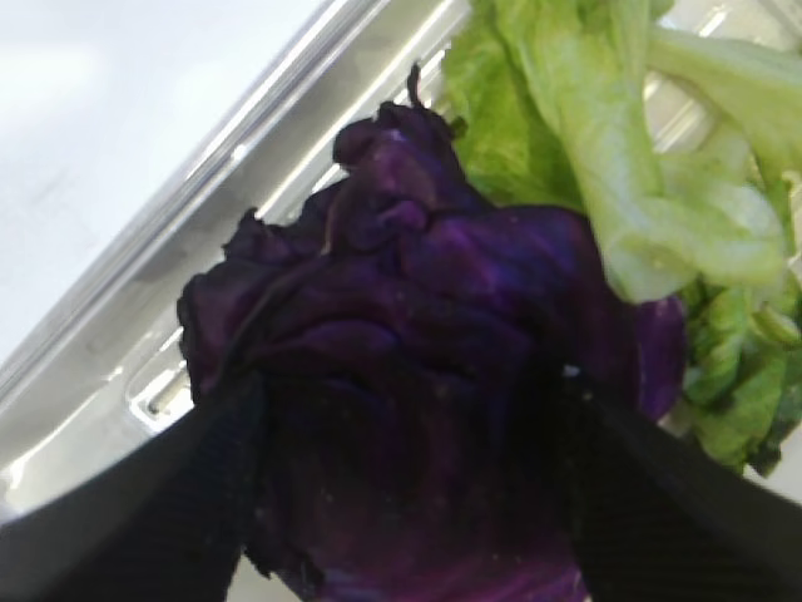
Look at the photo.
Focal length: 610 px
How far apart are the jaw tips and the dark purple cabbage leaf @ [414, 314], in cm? 2.4
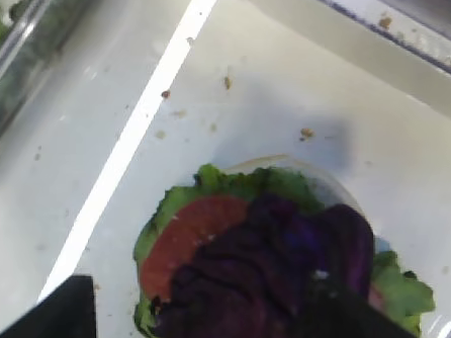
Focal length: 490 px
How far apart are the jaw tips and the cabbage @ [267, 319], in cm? 4.6
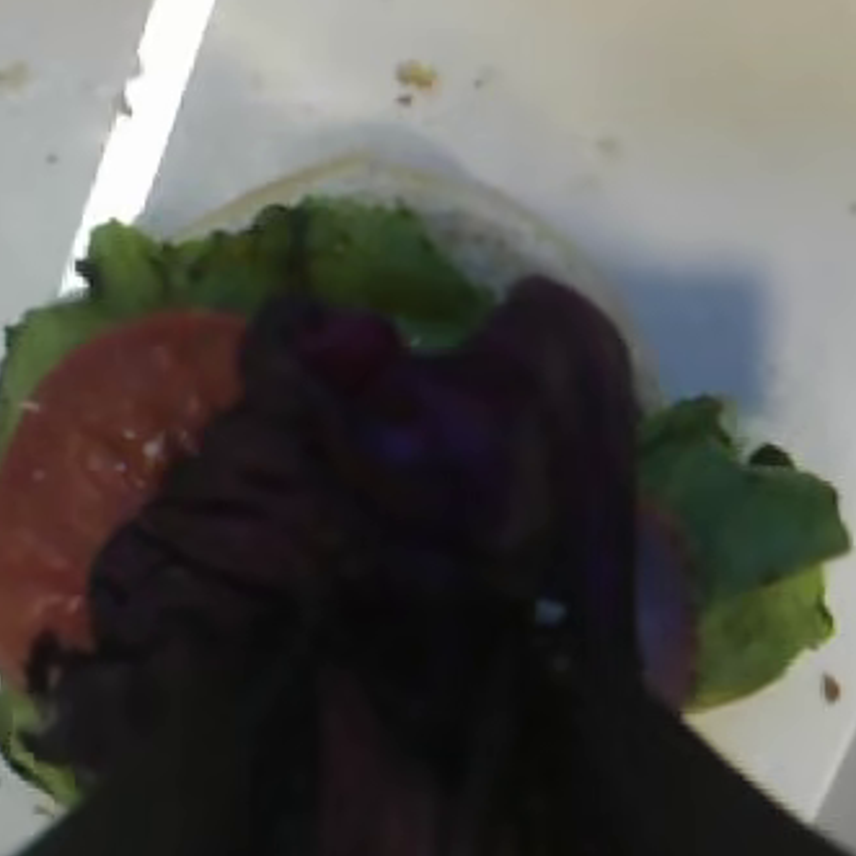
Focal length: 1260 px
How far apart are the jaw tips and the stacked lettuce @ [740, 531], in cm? 4.7
